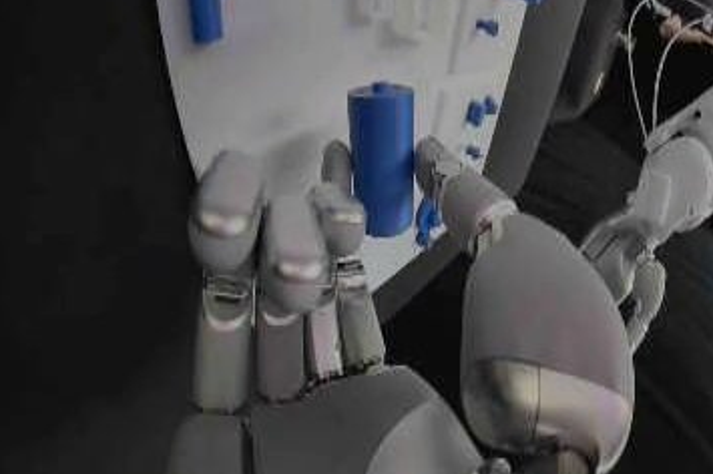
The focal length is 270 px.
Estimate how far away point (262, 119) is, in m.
0.142
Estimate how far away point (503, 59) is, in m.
0.297
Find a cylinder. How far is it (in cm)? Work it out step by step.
Pixel: (380, 153)
Edge pixels: (352, 160), (412, 160)
Size in pixels = 412 - 352 = 60 px
Physical size ≈ 3.0 cm
Depth = focal length · physical size / size in pixels = 270 · 3.0 / 60 = 13.5 cm
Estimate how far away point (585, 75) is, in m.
1.063
